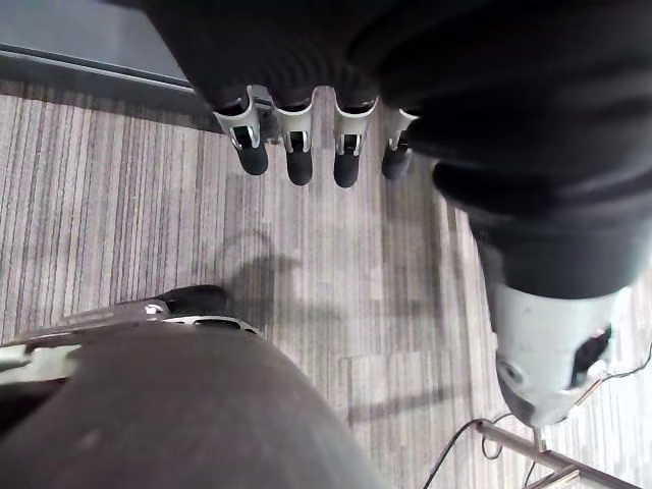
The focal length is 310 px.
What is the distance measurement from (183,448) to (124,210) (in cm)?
58.5

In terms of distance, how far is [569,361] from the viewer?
0.082 meters

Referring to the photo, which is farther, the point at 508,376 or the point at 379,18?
the point at 508,376

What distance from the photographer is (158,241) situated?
1.816 feet

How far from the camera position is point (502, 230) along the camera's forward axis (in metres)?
0.067

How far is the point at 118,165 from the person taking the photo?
544mm

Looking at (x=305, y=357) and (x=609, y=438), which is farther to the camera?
(x=609, y=438)

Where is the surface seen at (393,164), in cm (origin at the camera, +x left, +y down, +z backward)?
(-3.1, -4.7, -16.4)

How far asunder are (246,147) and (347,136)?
0.050 metres

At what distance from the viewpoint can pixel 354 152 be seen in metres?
0.169

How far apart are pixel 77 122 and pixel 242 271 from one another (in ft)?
1.224

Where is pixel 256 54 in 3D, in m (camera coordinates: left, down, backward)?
(0.018, -0.045, -0.071)

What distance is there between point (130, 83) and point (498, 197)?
0.557 meters

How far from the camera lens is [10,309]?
468 mm

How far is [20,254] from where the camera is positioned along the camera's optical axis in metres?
0.481

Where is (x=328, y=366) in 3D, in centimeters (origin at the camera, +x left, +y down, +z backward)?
(1.5, 23.4, -64.6)

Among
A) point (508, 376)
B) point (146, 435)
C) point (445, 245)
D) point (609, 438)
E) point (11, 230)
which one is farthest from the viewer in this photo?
point (609, 438)

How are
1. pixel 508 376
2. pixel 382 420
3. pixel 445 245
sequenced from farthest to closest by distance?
1. pixel 445 245
2. pixel 382 420
3. pixel 508 376

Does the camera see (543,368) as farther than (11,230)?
No

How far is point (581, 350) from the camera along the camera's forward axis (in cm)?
7.9

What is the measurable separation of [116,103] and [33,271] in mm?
315

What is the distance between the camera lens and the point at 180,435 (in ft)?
0.253

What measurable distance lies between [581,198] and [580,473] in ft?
2.825
